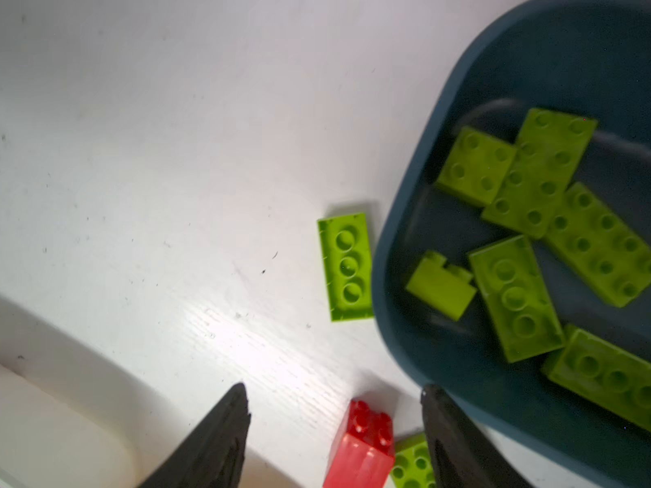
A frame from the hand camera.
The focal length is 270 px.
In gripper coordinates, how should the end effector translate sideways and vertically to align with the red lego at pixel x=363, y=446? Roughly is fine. right 1 inch, down 3 inches
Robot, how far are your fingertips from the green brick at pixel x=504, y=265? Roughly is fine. 5 inches
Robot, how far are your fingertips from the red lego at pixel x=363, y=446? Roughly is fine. 4 inches
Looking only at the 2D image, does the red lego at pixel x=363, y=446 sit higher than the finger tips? no
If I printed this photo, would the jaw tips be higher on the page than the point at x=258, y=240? no
